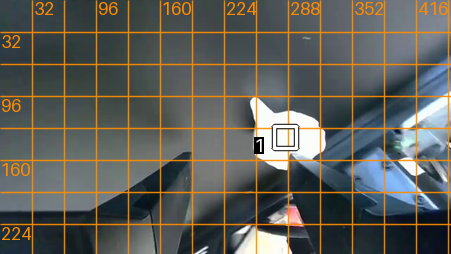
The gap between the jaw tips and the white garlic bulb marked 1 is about 3 centimetres.
